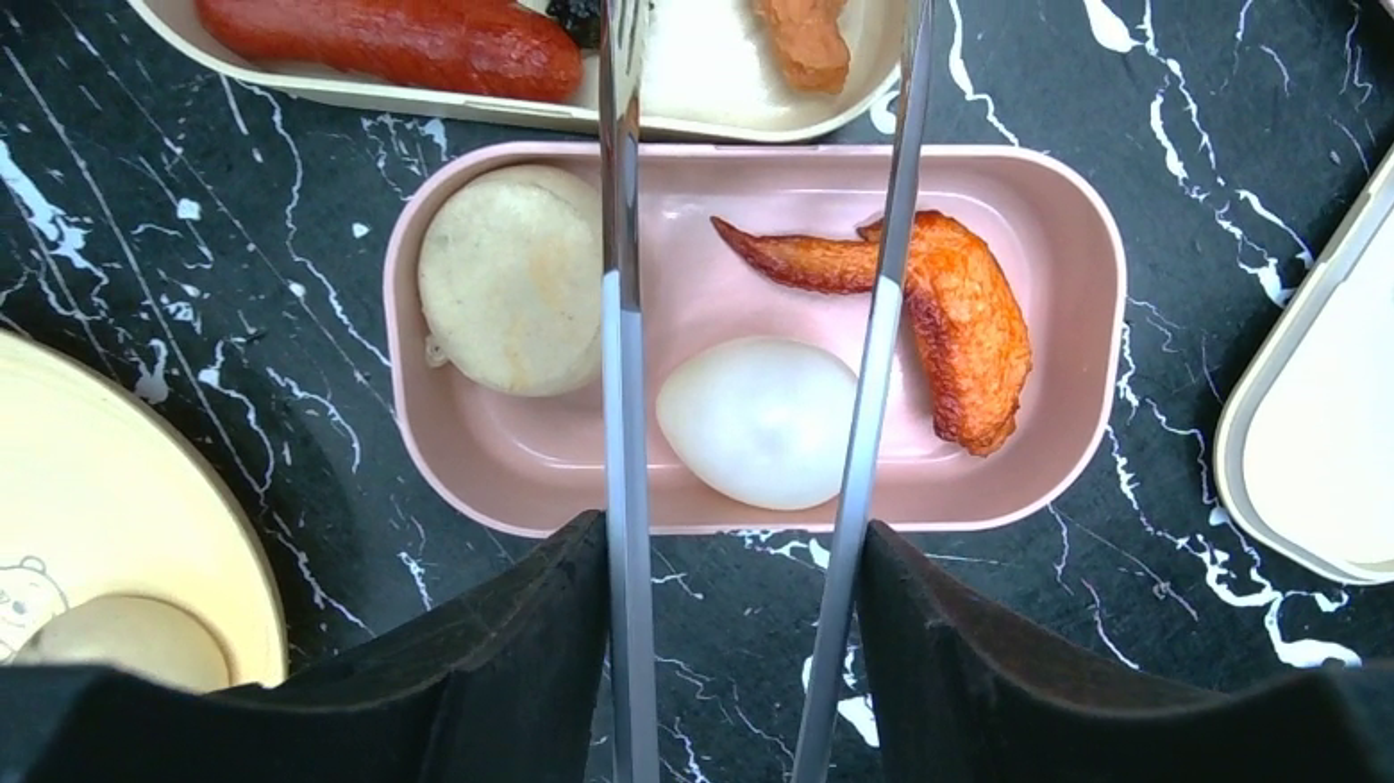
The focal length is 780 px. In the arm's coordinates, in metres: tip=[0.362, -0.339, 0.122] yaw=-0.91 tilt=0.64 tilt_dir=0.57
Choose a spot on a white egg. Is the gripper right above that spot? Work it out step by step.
White egg: pixel (755, 401)
Going straight down, the gripper lands at: (720, 452)
Offset right in the image ≈ 0.009 m
Offset up in the image ≈ 0.013 m
Image right, in the arm's axes = (cos(yaw), sin(yaw)) = (cos(-0.91), sin(-0.91)) = (0.614, -0.790)
Image up, in the arm's axes = (-sin(yaw), cos(yaw)) = (0.790, 0.614)
Move = offset right × image right + offset up × image up = 0.009 × (0.614, -0.790) + 0.013 × (0.790, 0.614) = (0.016, 0.001) m
New position = tip + move = (0.362, -0.339) + (0.016, 0.001) = (0.378, -0.338) m
Length of the move = √(0.016² + 0.001²) = 0.016 m
Lined up (within 0.02 m)? 0.016 < 0.02, so yes
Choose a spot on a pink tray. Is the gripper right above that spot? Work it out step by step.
Pink tray: pixel (508, 454)
Going straight down, the gripper lands at: (720, 452)
Offset right in the image ≈ -0.064 m
Offset up in the image ≈ -0.009 m
Image right, in the arm's axes = (cos(yaw), sin(yaw)) = (cos(-0.91), sin(-0.91)) = (0.614, -0.790)
Image up, in the arm's axes = (-sin(yaw), cos(yaw)) = (0.790, 0.614)
Move = offset right × image right + offset up × image up = -0.064 × (0.614, -0.790) + (-0.009) × (0.790, 0.614) = (-0.046, 0.045) m
New position = tip + move = (0.362, -0.339) + (-0.046, 0.045) = (0.316, -0.294) m
Length of the move = √((-0.046)² + 0.045²) = 0.064 m
Lined up (within 0.02 m)? 0.064 ≥ 0.02, so no
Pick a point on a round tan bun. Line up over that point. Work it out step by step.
Round tan bun: pixel (508, 272)
Going straight down, the gripper lands at: (720, 452)
Offset right in the image ≈ -0.053 m
Offset up in the image ≈ 0.046 m
Image right, in the arm's axes = (cos(yaw), sin(yaw)) = (cos(-0.91), sin(-0.91)) = (0.614, -0.790)
Image up, in the arm's axes = (-sin(yaw), cos(yaw)) = (0.790, 0.614)
Move = offset right × image right + offset up × image up = -0.053 × (0.614, -0.790) + 0.046 × (0.790, 0.614) = (0.004, 0.070) m
New position = tip + move = (0.362, -0.339) + (0.004, 0.070) = (0.366, -0.269) m
Length of the move = √(0.004² + 0.070²) = 0.070 m
Already lined up (within 0.02 m)? 0.070 ≥ 0.02, so no
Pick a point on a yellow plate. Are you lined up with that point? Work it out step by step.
Yellow plate: pixel (124, 522)
Going straight down, the gripper lands at: (720, 452)
Offset right in the image ≈ -0.186 m
Offset up in the image ≈ -0.030 m
Image right, in the arm's axes = (cos(yaw), sin(yaw)) = (cos(-0.91), sin(-0.91)) = (0.614, -0.790)
Image up, in the arm's axes = (-sin(yaw), cos(yaw)) = (0.790, 0.614)
Move = offset right × image right + offset up × image up = -0.186 × (0.614, -0.790) + (-0.030) × (0.790, 0.614) = (-0.138, 0.129) m
New position = tip + move = (0.362, -0.339) + (-0.138, 0.129) = (0.224, -0.210) m
Length of the move = √((-0.138)² + 0.129²) = 0.189 m
Lined up (within 0.02 m)? 0.189 ≥ 0.02, so no
